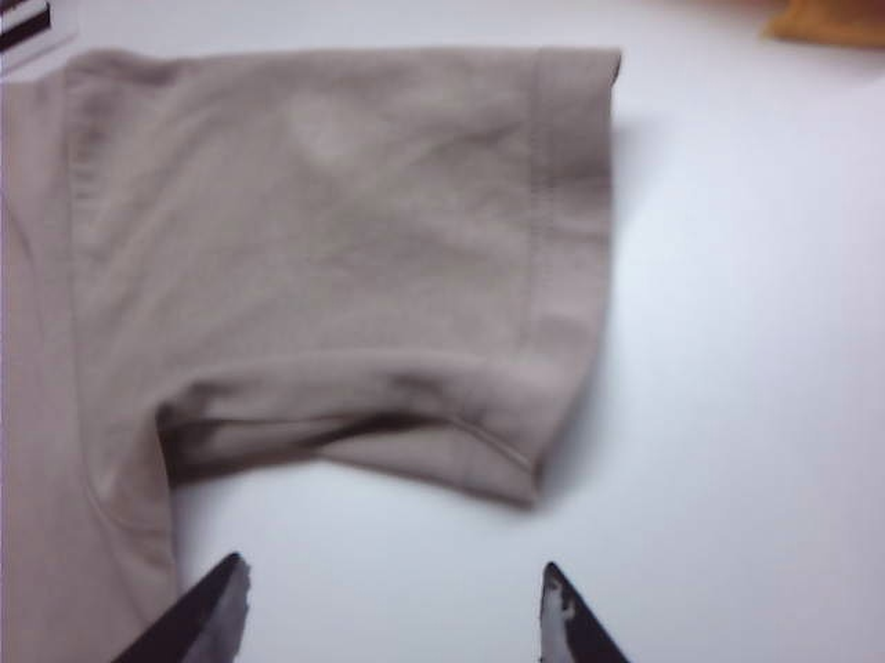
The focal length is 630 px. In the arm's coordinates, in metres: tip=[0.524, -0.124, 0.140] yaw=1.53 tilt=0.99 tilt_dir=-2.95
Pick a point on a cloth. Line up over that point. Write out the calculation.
Cloth: at (329, 254)
Spot straight below the gripper: (528, 588)
Error right in the image ≈ -0.070 m
Error up in the image ≈ 0.113 m
Image right, in the arm's axes = (cos(yaw), sin(yaw)) = (cos(1.53), sin(1.53)) = (0.041, 0.999)
Image up, in the arm's axes = (-sin(yaw), cos(yaw)) = (-0.999, 0.041)
Move = error right · image right + error up · image up = -0.070 · (0.041, 0.999) + 0.113 · (-0.999, 0.041) = (-0.116, -0.065) m
Goal = tip + move = (0.524, -0.124) + (-0.116, -0.065) = (0.408, -0.189) m
Distance to move = √((-0.116)² + (-0.065)²) = 0.133 m
Lined up already (within 0.02 m)? 0.133 ≥ 0.02, so no
